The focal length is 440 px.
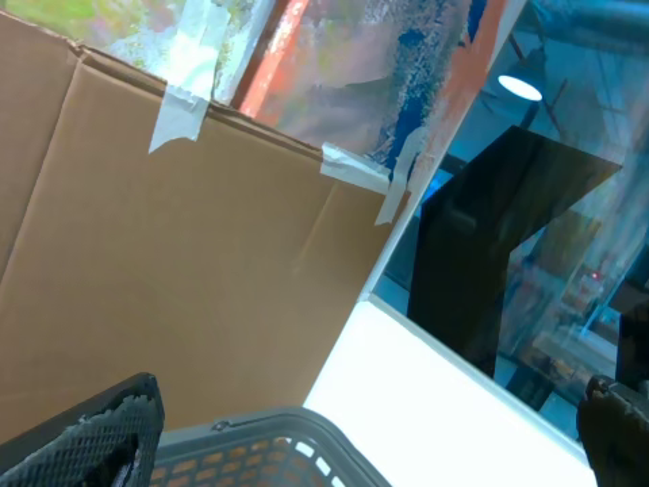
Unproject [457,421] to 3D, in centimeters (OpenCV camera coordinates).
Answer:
(24.4, 32.5, 77.8)

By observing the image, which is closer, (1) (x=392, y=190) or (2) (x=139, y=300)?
(2) (x=139, y=300)

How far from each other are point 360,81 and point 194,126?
26.2 cm

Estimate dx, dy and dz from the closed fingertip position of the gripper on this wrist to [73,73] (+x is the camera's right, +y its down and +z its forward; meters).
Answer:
(-0.227, -0.182, 0.310)

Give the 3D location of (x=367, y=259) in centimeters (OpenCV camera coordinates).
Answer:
(8.5, 3.1, 85.7)

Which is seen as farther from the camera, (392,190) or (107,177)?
(392,190)

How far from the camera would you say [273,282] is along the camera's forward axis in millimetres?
707

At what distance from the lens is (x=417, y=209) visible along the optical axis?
892 mm

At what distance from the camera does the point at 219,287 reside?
63.6 cm

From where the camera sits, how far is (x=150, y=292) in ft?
1.850

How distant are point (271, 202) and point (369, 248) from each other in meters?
0.283

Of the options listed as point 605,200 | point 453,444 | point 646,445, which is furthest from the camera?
point 453,444

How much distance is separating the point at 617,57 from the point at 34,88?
80.2cm

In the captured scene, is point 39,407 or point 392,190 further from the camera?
point 392,190

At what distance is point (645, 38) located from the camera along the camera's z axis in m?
0.653

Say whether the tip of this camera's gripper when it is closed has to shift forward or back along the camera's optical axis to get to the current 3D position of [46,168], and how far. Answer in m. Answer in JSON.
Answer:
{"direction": "forward", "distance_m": 0.331}

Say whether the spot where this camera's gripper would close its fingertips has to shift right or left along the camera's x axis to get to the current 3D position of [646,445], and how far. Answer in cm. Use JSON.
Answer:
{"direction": "right", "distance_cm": 4.5}

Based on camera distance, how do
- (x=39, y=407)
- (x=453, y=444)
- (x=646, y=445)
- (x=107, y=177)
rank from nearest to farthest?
(x=646, y=445)
(x=107, y=177)
(x=39, y=407)
(x=453, y=444)

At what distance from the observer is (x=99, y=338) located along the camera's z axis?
548 mm

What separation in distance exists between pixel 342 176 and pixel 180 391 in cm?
41.1

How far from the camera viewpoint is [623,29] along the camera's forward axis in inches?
26.56

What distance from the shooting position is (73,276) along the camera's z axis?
1.611 feet

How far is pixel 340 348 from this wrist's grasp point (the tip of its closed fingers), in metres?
0.862

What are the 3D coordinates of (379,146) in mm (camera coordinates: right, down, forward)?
(93, -161, 729)

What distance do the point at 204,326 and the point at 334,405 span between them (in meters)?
0.410

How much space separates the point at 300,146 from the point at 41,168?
0.990ft

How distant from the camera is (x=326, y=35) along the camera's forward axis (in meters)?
0.563
